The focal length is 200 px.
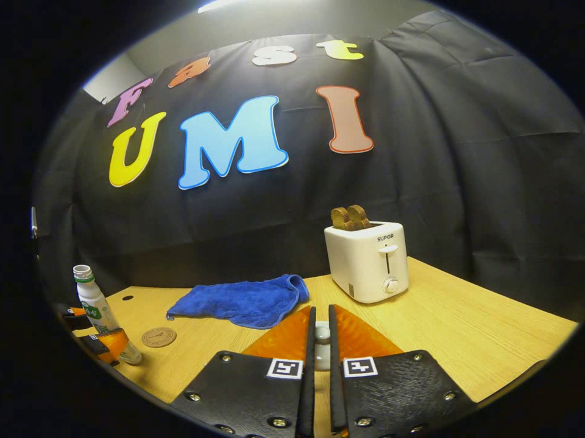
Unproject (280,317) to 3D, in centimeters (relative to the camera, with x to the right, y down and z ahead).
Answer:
(-2.6, 20.1, 30.9)

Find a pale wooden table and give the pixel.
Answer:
(473, 340)

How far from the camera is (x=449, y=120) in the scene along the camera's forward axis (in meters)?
0.379

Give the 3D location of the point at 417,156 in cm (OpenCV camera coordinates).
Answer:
(41.4, -24.8, 52.2)

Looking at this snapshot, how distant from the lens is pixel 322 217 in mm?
558

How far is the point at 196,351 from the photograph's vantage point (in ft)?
0.728

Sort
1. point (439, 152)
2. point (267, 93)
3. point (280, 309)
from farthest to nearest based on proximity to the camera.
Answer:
1. point (267, 93)
2. point (439, 152)
3. point (280, 309)

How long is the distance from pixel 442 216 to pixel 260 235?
0.550 metres

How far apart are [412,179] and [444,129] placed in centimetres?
23.4

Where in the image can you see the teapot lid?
(322, 347)

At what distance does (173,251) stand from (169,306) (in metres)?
0.199

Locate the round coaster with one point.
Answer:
(159, 336)

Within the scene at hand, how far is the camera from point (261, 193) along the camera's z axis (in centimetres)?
53.7

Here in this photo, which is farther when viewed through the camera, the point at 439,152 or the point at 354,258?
the point at 439,152

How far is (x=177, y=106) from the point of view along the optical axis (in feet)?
1.693

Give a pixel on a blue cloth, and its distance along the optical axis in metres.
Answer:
[242, 301], 0.389 metres

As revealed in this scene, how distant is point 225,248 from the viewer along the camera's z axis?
53.9 centimetres

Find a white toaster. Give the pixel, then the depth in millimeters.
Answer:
(368, 261), 306 millimeters

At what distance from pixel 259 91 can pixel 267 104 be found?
8.6 centimetres

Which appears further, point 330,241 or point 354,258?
point 330,241

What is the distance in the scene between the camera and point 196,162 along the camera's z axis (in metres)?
0.513

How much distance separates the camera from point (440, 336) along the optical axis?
0.503 ft
